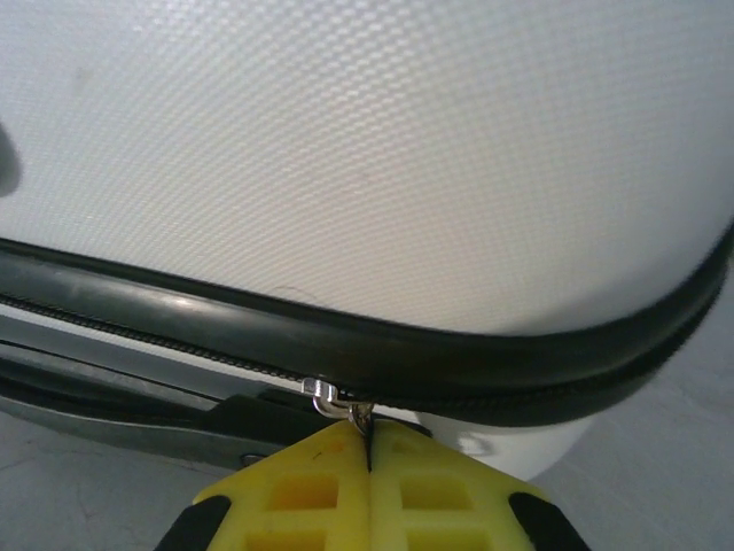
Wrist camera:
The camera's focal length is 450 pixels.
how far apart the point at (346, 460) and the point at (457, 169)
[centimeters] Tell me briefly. Taking depth into account, the point at (346, 460) and the point at (457, 169) are 4.9 centimeters apart.
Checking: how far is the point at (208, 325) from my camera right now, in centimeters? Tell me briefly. From where the picture was taken, the point at (208, 325) is about 7.0 centimeters away.
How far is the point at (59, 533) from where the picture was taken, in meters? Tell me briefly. In this image, the depth of the point at (59, 533) is roughly 0.164 meters.
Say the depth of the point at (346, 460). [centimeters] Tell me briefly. In this image, the depth of the point at (346, 460) is roughly 7.3 centimeters.
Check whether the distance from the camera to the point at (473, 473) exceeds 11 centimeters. No
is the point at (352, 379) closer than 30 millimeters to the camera No
